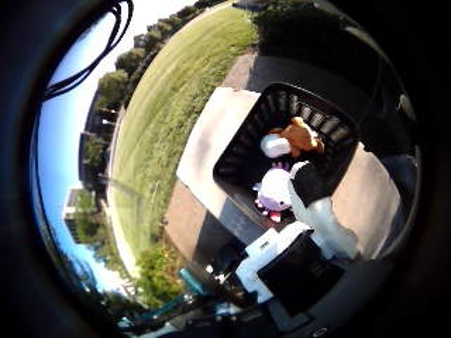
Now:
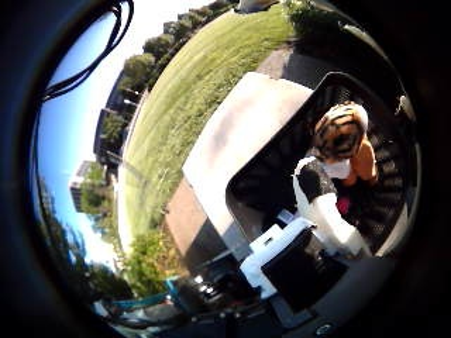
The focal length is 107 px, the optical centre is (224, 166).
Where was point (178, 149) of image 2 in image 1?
[165, 161]
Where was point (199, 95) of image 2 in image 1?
[177, 107]
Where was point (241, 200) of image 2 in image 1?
[224, 180]
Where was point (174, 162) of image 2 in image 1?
[163, 174]
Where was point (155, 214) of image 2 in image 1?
[154, 228]
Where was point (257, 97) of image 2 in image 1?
[225, 108]
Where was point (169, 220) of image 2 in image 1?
[169, 230]
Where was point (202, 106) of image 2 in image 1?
[181, 117]
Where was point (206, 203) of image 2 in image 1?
[201, 196]
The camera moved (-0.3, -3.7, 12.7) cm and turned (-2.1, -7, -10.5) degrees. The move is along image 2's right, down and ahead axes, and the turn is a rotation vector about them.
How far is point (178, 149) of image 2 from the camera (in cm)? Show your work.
Match in image 1: (165, 161)
Lens distortion: too large to triangulate
Estimated depth ~ 165.9 cm
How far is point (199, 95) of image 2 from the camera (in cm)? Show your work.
Match in image 1: (177, 107)
Lens distortion: too large to triangulate
Estimated depth ~ 155.6 cm
